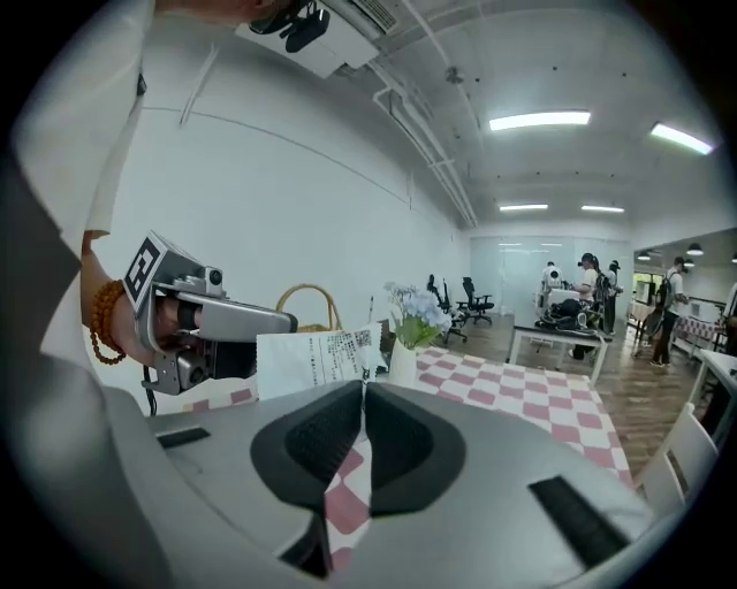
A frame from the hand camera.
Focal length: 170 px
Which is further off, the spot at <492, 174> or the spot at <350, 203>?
It's the spot at <492, 174>.
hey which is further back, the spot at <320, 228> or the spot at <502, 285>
The spot at <502, 285> lies farther out.
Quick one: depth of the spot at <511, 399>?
The depth is 0.38 m.
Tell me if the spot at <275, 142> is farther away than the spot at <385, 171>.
No
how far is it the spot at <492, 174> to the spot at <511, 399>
roughly 4.67 m
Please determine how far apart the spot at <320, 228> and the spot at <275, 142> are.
Looks like 0.73 m.
